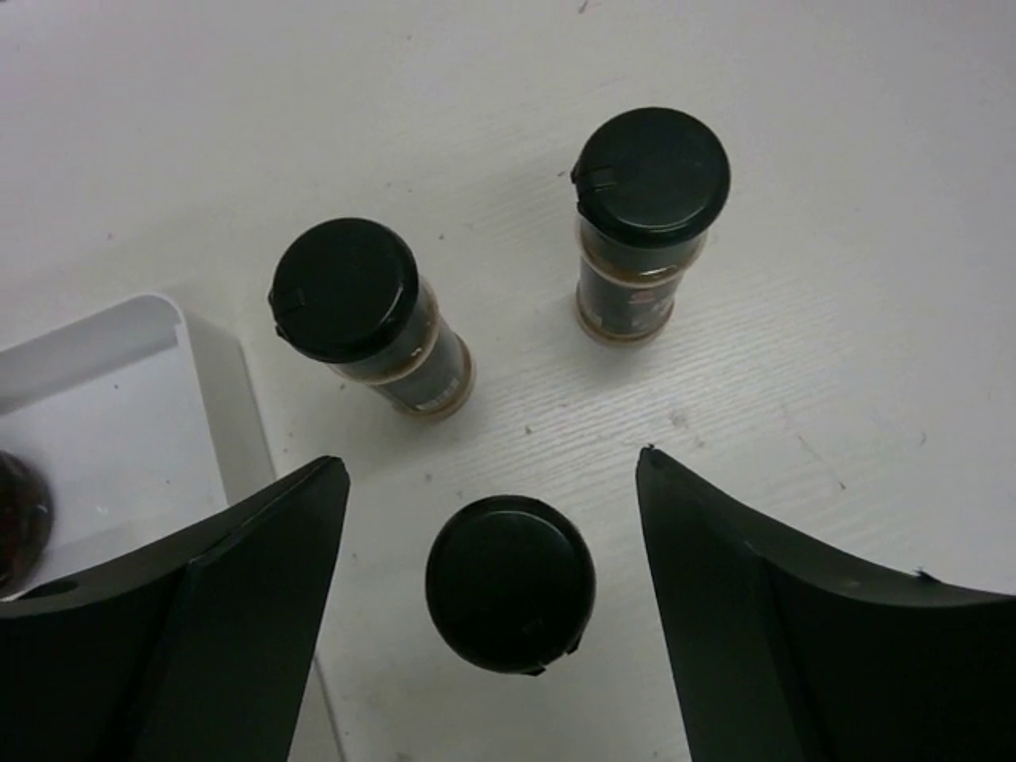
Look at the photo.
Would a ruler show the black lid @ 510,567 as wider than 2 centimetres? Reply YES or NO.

YES

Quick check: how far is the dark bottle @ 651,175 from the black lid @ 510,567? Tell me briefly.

Around 10.6 centimetres.

